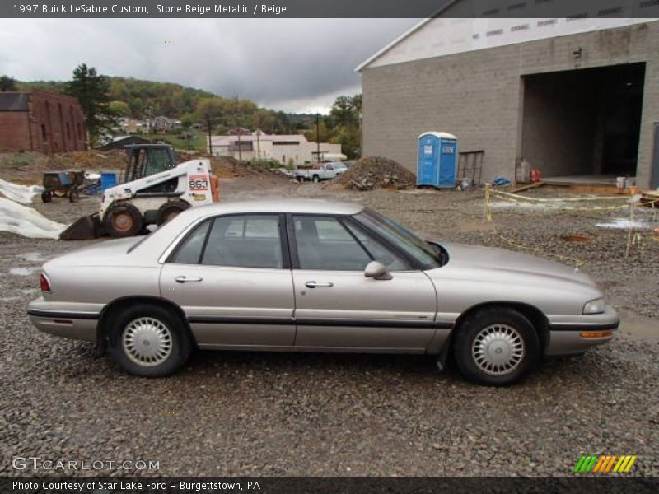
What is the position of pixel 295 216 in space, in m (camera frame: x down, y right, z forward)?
(-0.25, -0.28, 4.14)

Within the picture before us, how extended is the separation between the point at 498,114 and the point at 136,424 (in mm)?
22561

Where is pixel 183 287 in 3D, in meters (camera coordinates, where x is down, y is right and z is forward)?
(0.32, -1.13, 3.89)

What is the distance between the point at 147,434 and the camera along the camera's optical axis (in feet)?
10.8

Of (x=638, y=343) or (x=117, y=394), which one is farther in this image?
(x=638, y=343)

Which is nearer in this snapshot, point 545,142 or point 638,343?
point 638,343

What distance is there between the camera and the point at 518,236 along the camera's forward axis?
10625 millimetres

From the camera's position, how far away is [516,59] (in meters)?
21.8

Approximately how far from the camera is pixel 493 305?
3807 mm

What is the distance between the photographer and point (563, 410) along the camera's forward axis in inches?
140

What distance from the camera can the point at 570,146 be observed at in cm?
2564

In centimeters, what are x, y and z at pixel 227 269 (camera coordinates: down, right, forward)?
(18, -80, 395)

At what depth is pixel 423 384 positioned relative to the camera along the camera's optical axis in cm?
395

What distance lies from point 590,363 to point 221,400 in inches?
122

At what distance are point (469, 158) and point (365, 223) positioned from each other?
840 inches

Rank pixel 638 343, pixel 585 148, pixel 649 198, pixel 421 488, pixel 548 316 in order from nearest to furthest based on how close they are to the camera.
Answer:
pixel 421 488
pixel 548 316
pixel 638 343
pixel 649 198
pixel 585 148

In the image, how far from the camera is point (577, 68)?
20.2 m

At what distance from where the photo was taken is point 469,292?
375cm

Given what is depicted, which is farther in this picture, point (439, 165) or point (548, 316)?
point (439, 165)

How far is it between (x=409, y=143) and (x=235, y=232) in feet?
77.5

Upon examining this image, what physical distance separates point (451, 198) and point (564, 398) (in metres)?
17.0

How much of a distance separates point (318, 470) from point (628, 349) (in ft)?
10.8

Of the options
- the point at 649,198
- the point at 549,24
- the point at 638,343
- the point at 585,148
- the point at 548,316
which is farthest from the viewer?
the point at 585,148
